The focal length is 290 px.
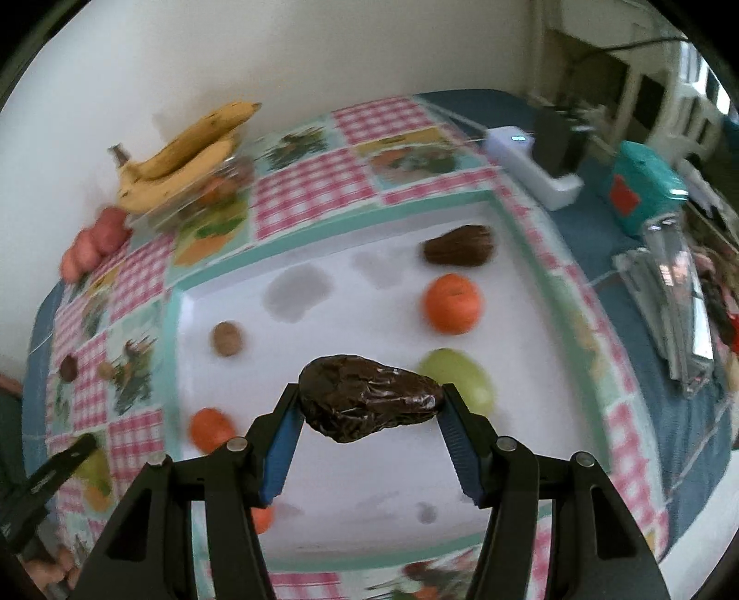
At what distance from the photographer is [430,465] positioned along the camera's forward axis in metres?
0.155

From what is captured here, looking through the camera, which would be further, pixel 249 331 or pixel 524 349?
pixel 249 331

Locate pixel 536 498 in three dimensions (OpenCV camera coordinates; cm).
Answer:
(4.2, 4.5, 5.0)

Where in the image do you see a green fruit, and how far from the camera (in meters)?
(462,376), 0.140 meters

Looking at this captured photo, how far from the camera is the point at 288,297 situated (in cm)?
21.7

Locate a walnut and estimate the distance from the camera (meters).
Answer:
[227, 338], 0.188 meters

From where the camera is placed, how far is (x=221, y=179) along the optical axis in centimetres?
25.3

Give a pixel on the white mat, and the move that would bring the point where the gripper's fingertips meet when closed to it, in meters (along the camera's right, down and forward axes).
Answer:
[370,484], offset (0.000, 0.068, 0.027)

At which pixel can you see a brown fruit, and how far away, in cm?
(460,251), 18.5 cm

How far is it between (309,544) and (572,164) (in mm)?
381

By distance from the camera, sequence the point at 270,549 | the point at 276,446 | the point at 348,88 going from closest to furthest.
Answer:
the point at 276,446, the point at 270,549, the point at 348,88

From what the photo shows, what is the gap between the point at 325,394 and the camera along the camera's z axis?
10.1cm

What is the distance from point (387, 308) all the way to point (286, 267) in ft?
0.307

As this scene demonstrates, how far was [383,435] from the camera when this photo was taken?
0.167 m

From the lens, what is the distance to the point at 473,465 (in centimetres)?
7.2

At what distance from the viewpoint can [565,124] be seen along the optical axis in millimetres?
151

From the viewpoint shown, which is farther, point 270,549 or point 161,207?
point 161,207

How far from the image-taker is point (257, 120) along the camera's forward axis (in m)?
0.332

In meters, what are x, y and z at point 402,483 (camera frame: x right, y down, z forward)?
(0.021, 0.103, 0.153)

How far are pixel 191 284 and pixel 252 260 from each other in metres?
0.064

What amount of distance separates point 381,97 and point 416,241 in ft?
1.032
